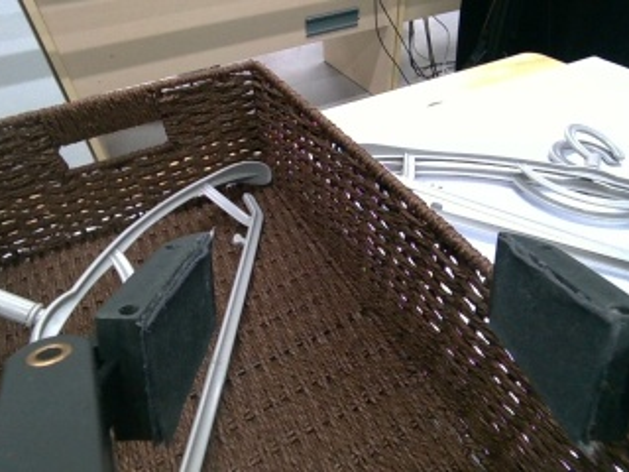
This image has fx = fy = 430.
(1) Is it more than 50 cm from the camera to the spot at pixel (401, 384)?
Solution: No
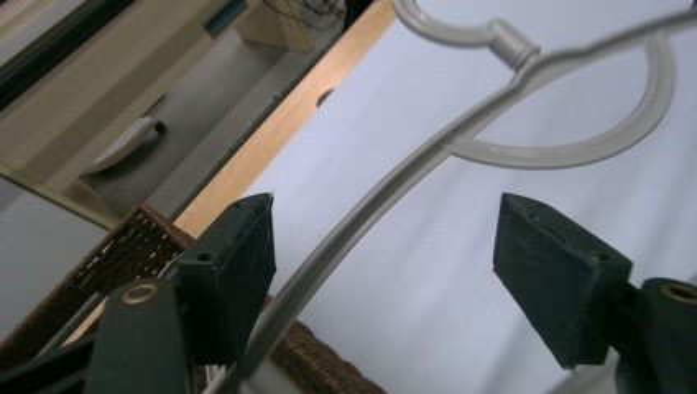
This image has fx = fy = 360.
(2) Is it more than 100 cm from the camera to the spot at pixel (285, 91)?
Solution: Yes
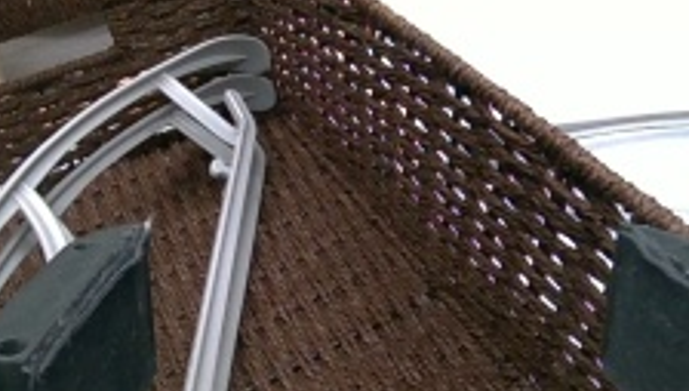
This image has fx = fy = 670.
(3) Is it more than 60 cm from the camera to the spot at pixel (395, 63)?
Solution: No
